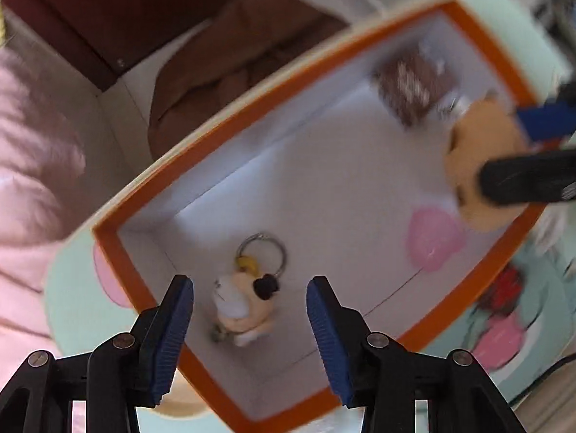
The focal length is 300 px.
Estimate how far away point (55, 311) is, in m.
0.193
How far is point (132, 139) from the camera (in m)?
0.785
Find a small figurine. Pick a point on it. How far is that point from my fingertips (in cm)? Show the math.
Where the fingertips would meet: pixel (246, 286), depth ≈ 13.1 cm
Small figurine: pixel (242, 295), depth ≈ 14.8 cm
Ahead = object depth - fingertip depth = 14.8 - 13.1 = 1.7 cm
Right of the fingertips ≈ -0.2 cm
Down from the fingertips ≈ 1.0 cm
Total distance = sqrt(ahead^2 + right^2 + down^2) = sqrt(1.7^2 + (-0.2)^2 + 1.0^2) = 2.0 cm
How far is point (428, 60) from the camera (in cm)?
15.7
